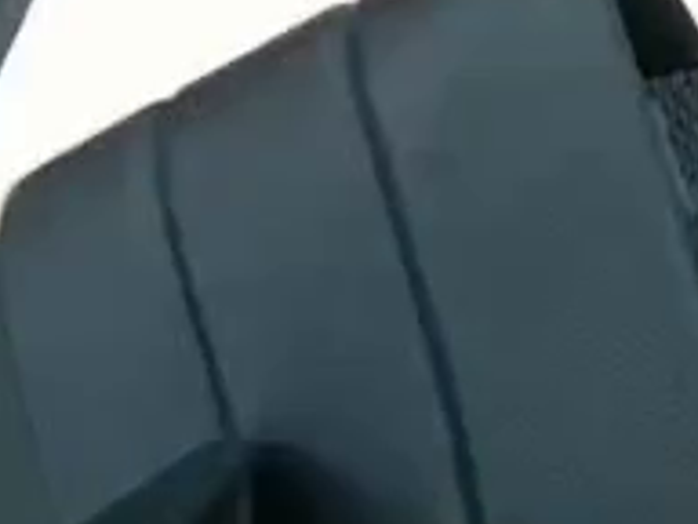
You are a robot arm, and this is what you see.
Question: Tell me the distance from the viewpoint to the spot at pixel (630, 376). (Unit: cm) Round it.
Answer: about 8 cm

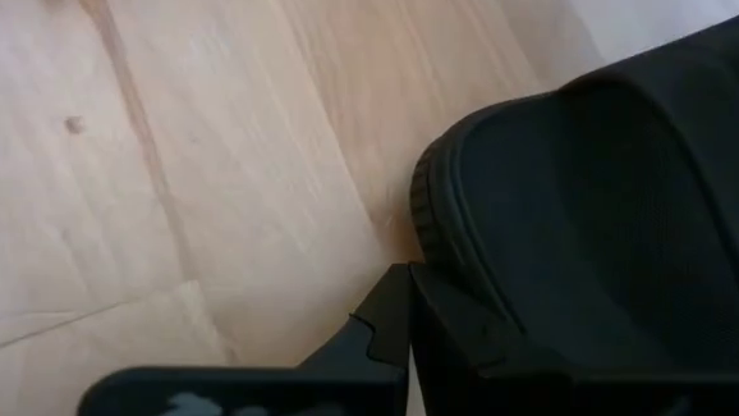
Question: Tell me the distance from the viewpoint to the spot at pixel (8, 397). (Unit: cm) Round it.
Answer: about 7 cm

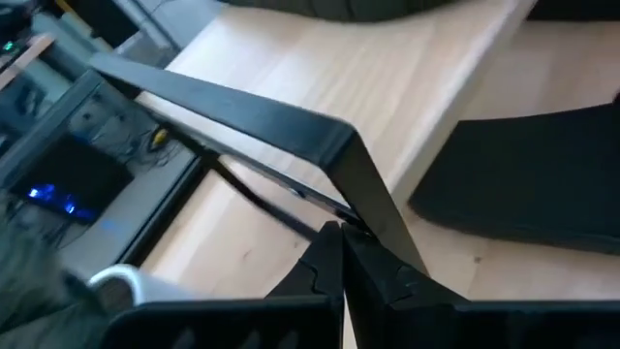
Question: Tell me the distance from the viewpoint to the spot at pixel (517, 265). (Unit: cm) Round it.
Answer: about 20 cm

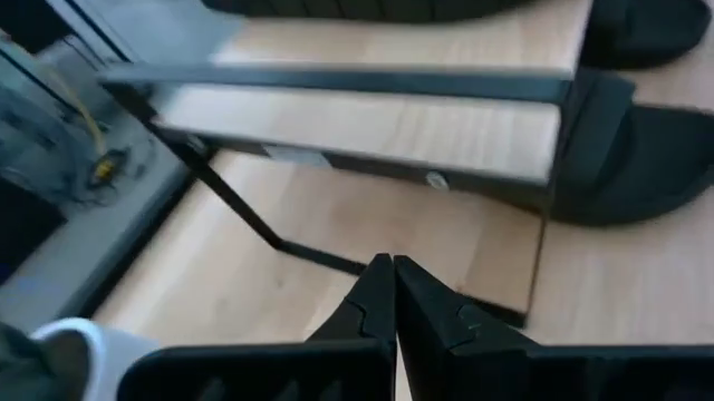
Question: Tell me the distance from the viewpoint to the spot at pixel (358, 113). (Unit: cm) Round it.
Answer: about 15 cm

